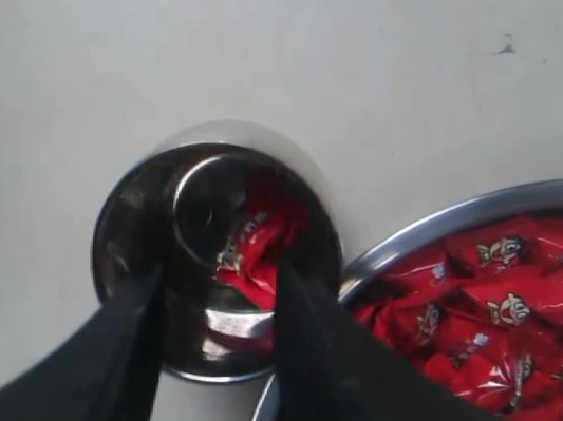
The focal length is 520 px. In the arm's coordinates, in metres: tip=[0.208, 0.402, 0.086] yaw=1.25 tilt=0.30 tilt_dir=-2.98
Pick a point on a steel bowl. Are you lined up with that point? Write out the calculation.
Steel bowl: pixel (533, 197)
Going straight down, the gripper lands at: (245, 229)
Gap right in the image ≈ 0.093 m
Gap up in the image ≈ 0.017 m
Image right, in the arm's axes = (cos(yaw), sin(yaw)) = (cos(1.25), sin(1.25)) = (0.315, 0.949)
Image up, in the arm's axes = (-sin(yaw), cos(yaw)) = (-0.949, 0.315)
Move = gap right * image right + gap up * image up = 0.093 * (0.315, 0.949) + 0.017 * (-0.949, 0.315) = (0.013, 0.094) m
Target = tip + move = (0.208, 0.402) + (0.013, 0.094) = (0.221, 0.496) m
Distance to move = sqrt(0.013^2 + 0.094^2) = 0.095 m
Lined up (within 0.02 m)? 0.095 >= 0.02, so no
